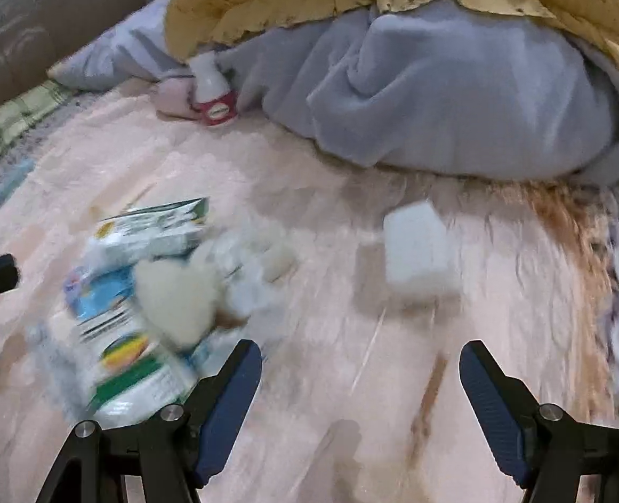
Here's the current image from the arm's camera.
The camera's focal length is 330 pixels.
The camera is separated from the point at column 235, row 28 by 327 mm.
From the lens, the point at column 385, row 321 is about 192 mm away.
From the camera, the point at column 314, row 109 is more distant than the point at column 504, row 111 by 74 mm.
distance from the point at column 115, row 264 to the point at column 235, row 28 is roughly 299 mm
When the point at column 115, row 264 and the point at column 409, row 69 are compared by camera distance, the farther is the point at column 115, row 264.
The range from the camera to the point at column 336, row 137 is 241 mm.
